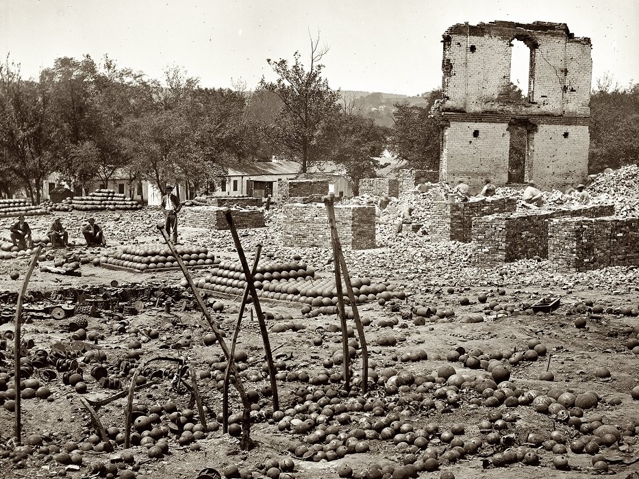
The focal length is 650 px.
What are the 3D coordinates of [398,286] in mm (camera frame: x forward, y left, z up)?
(13250, -1609, -951)

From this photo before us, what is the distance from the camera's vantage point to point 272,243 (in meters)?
20.8

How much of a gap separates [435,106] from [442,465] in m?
22.5

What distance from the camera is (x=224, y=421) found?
599 centimetres

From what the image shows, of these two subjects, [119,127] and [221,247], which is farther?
[119,127]

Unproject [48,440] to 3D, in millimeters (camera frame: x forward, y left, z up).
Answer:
(5904, 2461, -1828)

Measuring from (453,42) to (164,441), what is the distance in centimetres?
2312

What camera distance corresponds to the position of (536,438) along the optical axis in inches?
215

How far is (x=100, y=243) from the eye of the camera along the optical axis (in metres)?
20.8

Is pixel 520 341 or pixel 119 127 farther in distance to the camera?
pixel 119 127

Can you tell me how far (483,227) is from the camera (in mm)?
14719

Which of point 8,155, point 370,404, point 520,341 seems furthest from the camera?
point 8,155

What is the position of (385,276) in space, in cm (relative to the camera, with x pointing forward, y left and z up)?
(1449, -146, -81)

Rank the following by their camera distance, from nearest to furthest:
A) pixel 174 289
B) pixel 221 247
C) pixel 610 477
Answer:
pixel 610 477 → pixel 174 289 → pixel 221 247

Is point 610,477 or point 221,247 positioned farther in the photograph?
point 221,247

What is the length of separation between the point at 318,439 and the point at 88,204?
28112mm

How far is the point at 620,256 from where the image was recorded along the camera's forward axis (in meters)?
13.5

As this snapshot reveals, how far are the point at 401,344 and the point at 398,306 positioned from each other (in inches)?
90.5

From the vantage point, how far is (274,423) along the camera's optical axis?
6.33m

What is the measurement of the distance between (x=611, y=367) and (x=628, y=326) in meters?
2.03

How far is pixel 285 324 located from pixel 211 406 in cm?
346

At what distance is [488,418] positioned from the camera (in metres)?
6.05

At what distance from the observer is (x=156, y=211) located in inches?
1170
